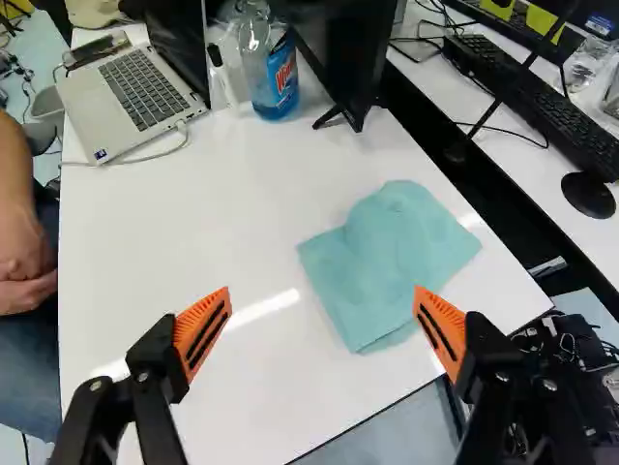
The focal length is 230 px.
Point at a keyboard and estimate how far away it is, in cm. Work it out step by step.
Location: (147, 96)
Edge pixels: (120, 103), (161, 75)
Apparent span = √((161 − 120)² + (103 − 75)²) = 50 px
Physical span ≈ 10.4 cm
Distance = focal length × physical span ÷ apparent span = 230 × 10.4 ÷ 50 = 47.8 cm
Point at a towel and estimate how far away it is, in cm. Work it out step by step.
Location: (398, 242)
Edge pixels: (325, 310), (454, 218)
Apparent span = √((454 − 325)² + (310 − 218)²) = 158 px
Physical span ≈ 22.6 cm
Distance = focal length × physical span ÷ apparent span = 230 × 22.6 ÷ 158 = 32.9 cm
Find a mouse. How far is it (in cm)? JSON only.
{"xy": [578, 183], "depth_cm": 36.7}
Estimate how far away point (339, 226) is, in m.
0.347
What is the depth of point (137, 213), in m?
0.357
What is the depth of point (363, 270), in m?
0.301
